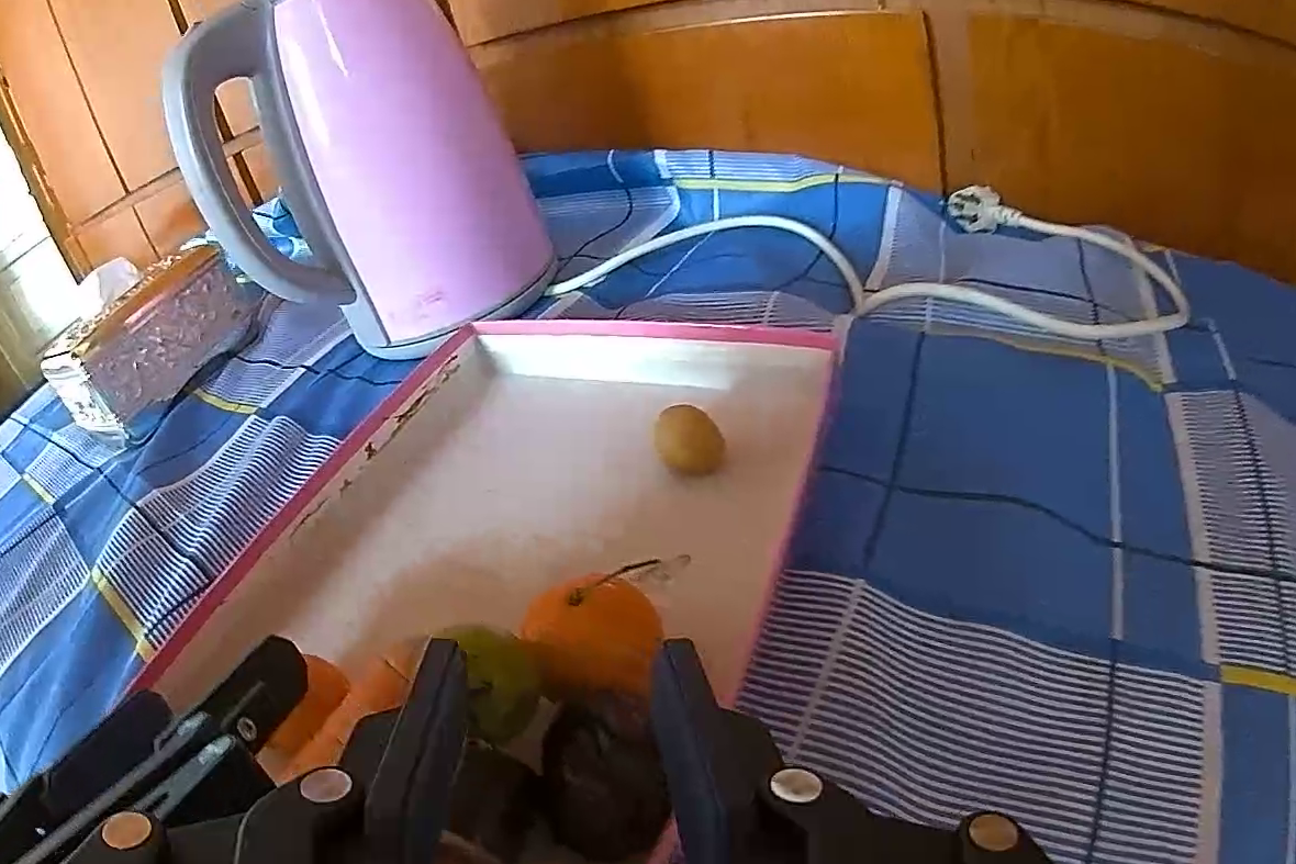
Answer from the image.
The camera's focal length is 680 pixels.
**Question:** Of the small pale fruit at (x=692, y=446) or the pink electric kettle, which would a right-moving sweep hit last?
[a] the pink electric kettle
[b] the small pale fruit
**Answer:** b

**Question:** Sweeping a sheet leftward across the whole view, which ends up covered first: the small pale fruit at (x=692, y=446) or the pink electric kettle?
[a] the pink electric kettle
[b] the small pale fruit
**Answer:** b

